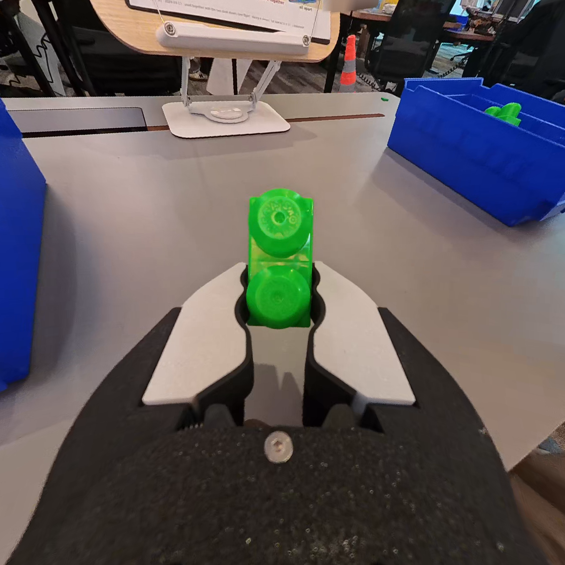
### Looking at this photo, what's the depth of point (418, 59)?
86 inches

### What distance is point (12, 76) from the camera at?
67 inches

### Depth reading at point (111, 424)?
2 inches

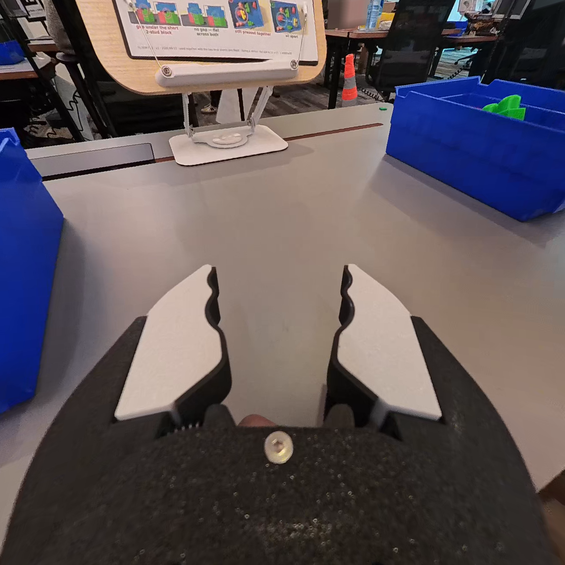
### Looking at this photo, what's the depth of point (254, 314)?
9 inches

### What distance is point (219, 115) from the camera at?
80 inches

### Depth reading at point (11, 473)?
6 inches

